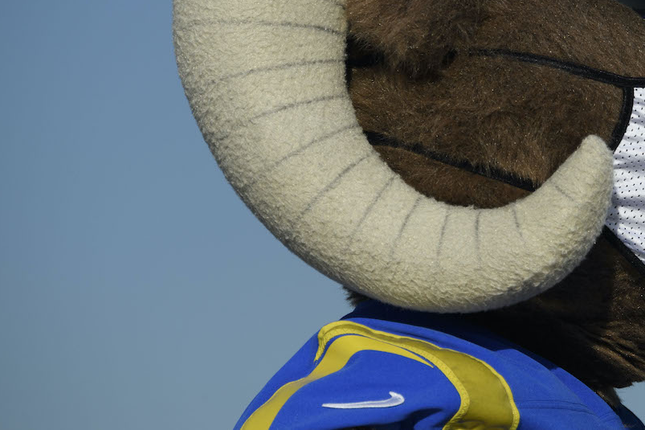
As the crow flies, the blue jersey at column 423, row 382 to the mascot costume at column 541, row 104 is 0.25 meters.
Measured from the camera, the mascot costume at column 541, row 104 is 1.42 meters away.
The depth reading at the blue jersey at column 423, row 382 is 1.37 meters.
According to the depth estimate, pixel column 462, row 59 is 1.44 meters from the camera.
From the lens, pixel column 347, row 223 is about 1.35 meters away.
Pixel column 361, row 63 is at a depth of 1.47 meters.
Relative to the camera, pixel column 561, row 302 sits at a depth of 1.50 meters.
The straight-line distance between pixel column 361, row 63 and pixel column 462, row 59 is 0.10 meters.
